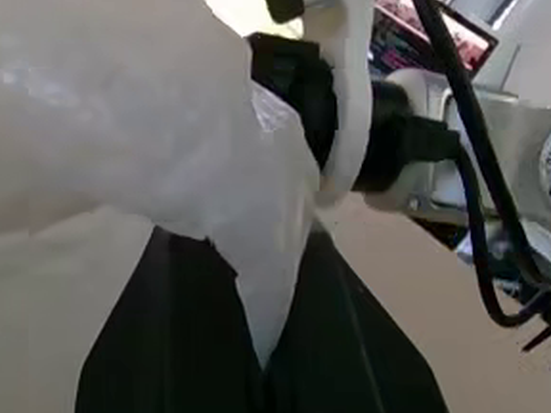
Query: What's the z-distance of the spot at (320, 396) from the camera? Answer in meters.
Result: 0.065 meters.
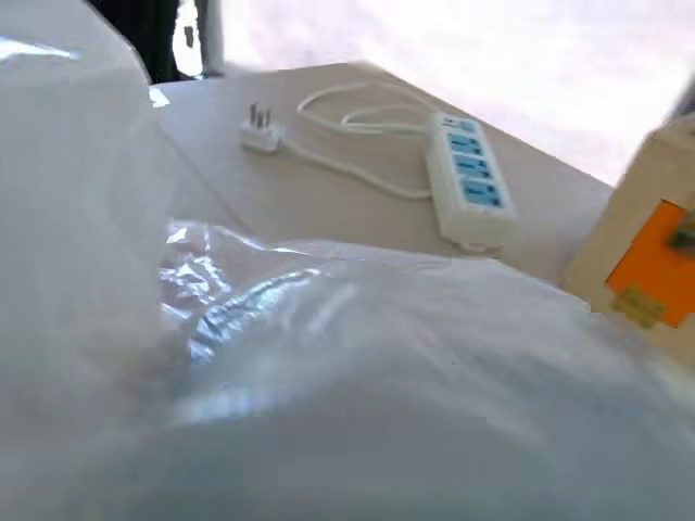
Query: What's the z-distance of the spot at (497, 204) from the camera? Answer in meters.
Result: 0.376 meters.
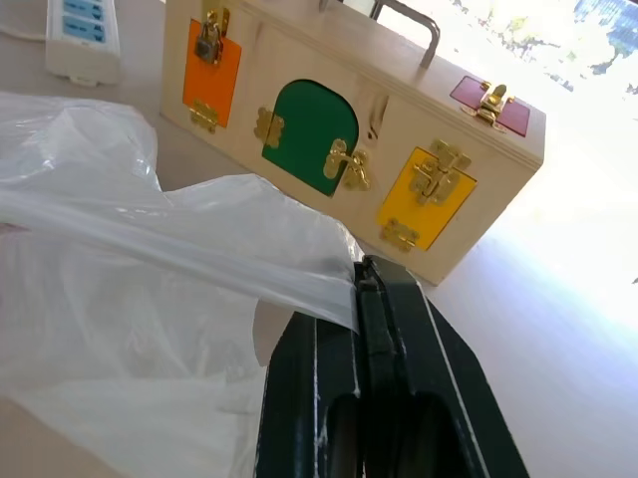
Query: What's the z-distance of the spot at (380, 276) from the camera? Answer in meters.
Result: 0.076 meters.
